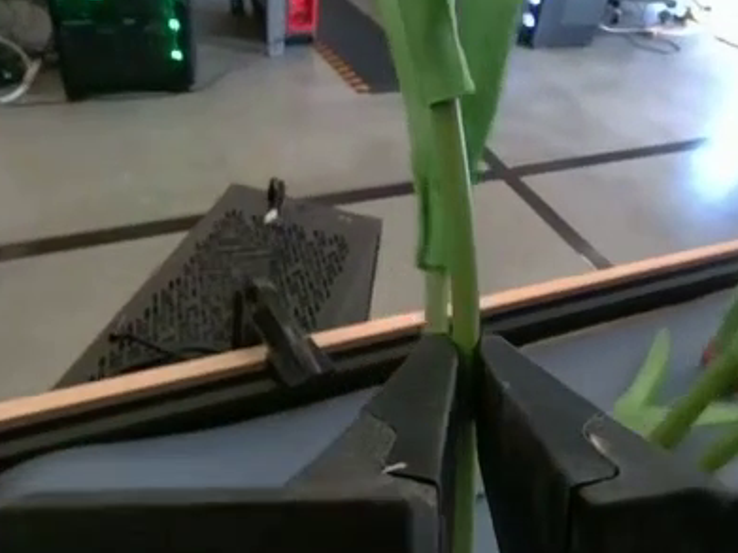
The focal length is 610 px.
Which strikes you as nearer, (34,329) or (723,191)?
(34,329)

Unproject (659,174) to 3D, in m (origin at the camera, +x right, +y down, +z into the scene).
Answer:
(1.140, -0.400, 2.311)

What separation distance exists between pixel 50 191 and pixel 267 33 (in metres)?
1.27

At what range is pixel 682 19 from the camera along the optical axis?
3.85 metres

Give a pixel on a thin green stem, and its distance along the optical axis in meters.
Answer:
[463, 295], 0.101 meters

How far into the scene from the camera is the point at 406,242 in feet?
5.85

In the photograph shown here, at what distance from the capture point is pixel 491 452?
8.8 cm

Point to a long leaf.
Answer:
(412, 8)

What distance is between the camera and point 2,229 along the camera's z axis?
166.4 cm

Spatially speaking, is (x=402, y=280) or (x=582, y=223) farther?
(x=582, y=223)

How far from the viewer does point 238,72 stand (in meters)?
2.54

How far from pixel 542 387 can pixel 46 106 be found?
96.82 inches

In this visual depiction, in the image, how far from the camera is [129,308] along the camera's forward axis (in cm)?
71.6

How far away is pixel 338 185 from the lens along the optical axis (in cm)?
198.2

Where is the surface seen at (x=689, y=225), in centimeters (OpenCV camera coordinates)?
(112.0, -17.8, 205.3)

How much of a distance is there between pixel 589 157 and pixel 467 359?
246.1cm

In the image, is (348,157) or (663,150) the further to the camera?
(663,150)

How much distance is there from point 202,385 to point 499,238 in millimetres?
1641

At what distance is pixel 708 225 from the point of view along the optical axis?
2068 millimetres
